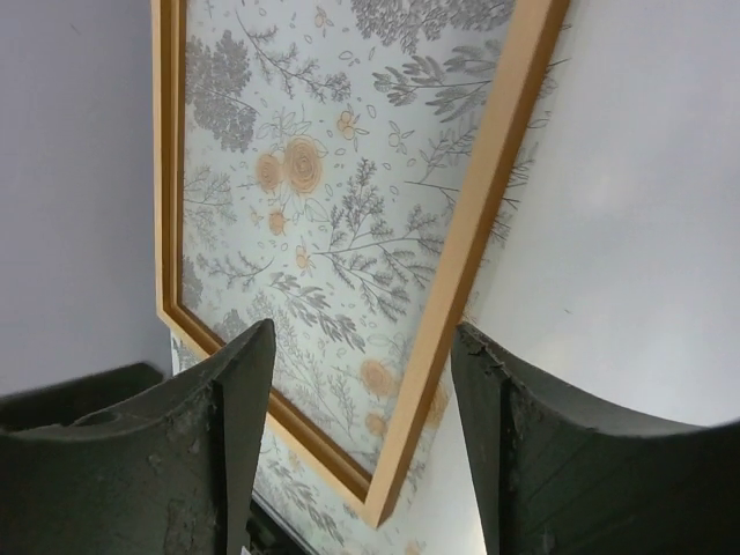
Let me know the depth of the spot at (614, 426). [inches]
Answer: 2.6 inches
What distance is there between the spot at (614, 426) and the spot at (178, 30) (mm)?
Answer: 434 millimetres
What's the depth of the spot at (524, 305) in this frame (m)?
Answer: 0.238 metres
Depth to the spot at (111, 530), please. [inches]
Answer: 2.3 inches
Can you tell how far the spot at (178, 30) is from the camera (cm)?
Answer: 37.8 centimetres
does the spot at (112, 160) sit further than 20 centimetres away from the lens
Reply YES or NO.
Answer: YES
